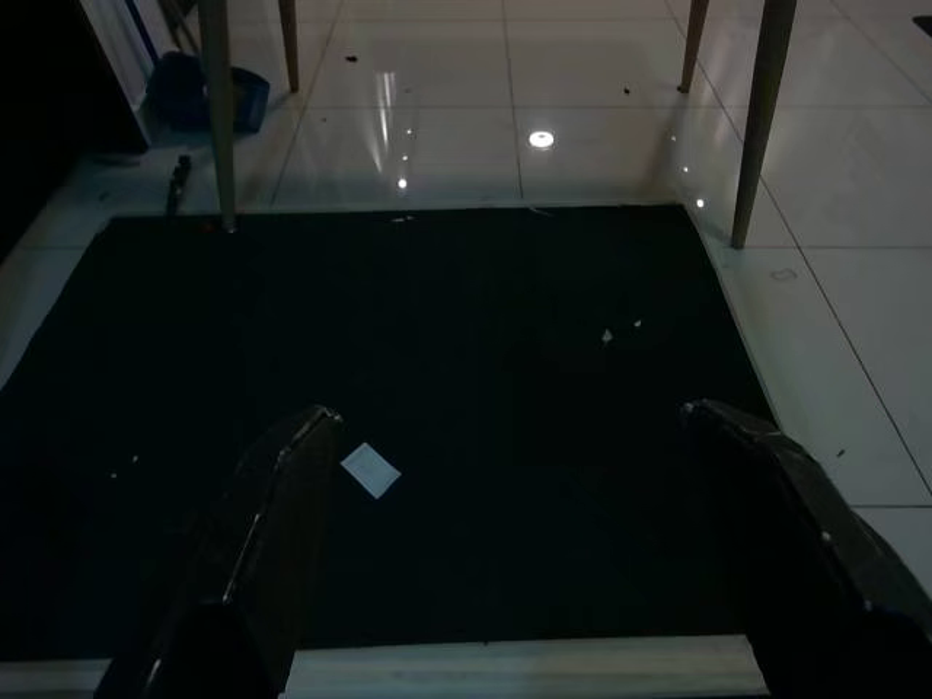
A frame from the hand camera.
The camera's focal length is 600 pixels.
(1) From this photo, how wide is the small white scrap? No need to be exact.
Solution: 5 cm
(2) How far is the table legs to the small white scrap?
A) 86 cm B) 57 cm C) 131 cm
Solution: A) 86 cm
